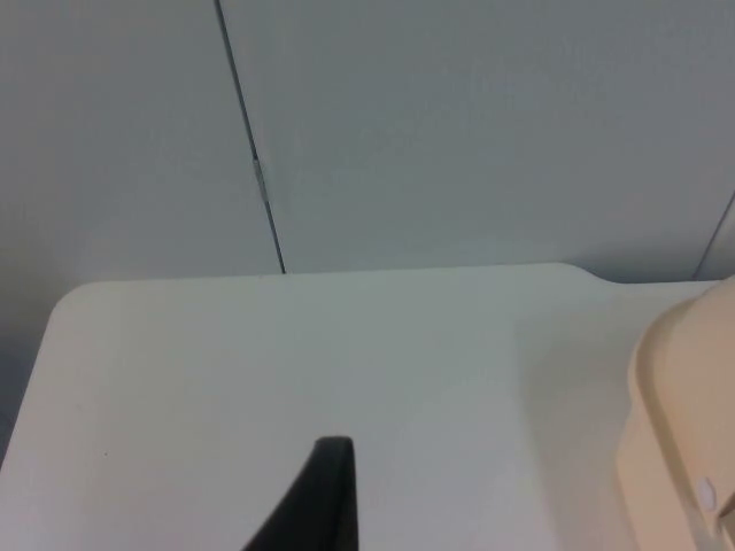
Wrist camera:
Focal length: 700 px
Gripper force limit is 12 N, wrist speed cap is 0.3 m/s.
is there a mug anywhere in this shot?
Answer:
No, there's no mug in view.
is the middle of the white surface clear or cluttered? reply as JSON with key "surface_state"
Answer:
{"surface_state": "clear"}
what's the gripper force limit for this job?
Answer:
12 N
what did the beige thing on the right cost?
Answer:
Can't tell price from a photo.
Next, the distance between the spot at (461, 126) and the spot at pixel (577, 209).
Answer:
around 15 cm
